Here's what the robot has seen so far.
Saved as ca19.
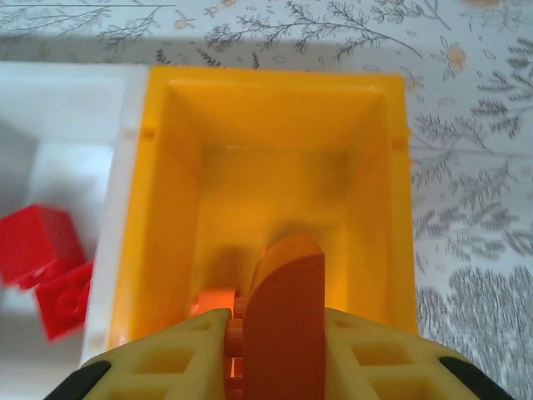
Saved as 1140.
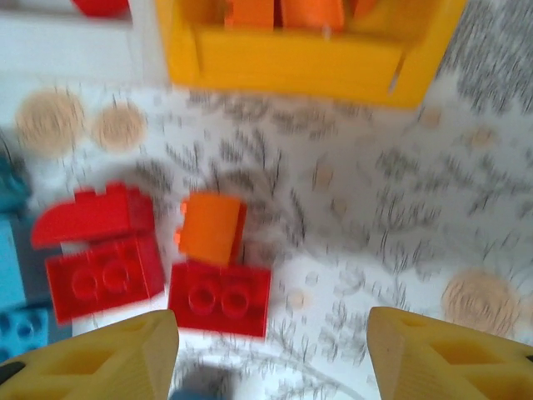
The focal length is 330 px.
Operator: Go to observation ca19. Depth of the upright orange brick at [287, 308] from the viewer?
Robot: 7.3 centimetres
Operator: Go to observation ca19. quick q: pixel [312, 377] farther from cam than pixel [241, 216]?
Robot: no
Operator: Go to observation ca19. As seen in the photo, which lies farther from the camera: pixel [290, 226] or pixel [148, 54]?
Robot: pixel [148, 54]
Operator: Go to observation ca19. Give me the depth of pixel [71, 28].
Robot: 25.2 centimetres
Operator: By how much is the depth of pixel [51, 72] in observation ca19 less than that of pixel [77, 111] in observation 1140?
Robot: 3.3 centimetres
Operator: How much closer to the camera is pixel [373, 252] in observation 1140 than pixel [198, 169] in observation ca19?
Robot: 3.3 centimetres
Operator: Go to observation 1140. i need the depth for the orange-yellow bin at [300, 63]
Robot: 14.6 centimetres
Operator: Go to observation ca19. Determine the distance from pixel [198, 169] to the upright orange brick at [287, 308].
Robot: 15.0 centimetres
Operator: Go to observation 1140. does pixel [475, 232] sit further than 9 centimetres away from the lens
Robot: yes
